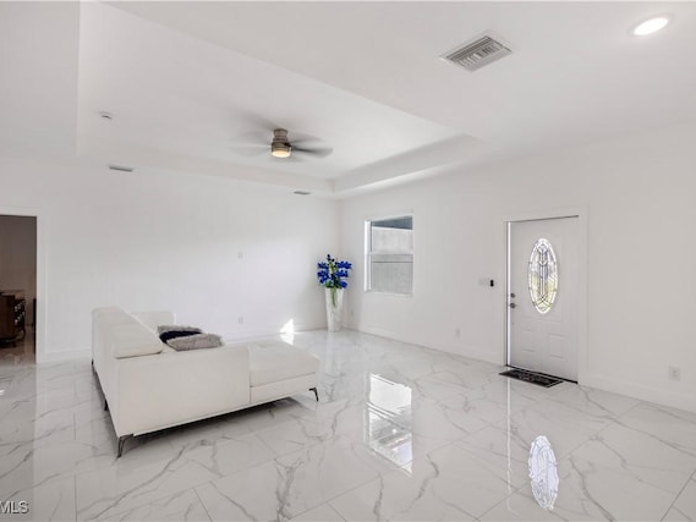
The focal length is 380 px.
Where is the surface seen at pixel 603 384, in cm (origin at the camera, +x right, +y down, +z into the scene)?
(261, 127, 396)

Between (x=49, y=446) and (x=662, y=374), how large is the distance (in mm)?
5103

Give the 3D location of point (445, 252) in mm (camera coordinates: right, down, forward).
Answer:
(1413, -123, 5546)

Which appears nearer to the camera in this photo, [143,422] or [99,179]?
[143,422]

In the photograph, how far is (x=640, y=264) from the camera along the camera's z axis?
3.73m

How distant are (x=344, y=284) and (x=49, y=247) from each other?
447 centimetres

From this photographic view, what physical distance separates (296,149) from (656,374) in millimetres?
4178

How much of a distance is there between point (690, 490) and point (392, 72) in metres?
3.08

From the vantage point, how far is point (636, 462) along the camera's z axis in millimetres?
2545

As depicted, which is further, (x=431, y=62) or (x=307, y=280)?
(x=307, y=280)

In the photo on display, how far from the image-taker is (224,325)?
20.3 ft

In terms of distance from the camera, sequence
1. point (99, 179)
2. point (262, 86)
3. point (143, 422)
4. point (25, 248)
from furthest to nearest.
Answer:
point (25, 248)
point (99, 179)
point (262, 86)
point (143, 422)

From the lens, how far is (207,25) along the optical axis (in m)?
1.95

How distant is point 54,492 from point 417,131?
4246 millimetres

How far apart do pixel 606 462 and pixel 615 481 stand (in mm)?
221

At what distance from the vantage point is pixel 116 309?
3.92 metres

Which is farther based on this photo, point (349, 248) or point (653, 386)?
point (349, 248)

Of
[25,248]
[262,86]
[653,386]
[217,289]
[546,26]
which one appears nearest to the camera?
[546,26]

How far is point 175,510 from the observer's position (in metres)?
1.96

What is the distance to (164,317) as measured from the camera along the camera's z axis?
4686mm

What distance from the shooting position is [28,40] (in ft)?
6.65

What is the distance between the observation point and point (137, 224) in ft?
17.7

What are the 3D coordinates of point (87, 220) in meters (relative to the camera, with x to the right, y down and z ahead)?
(-3.56, -0.55, 5.02)
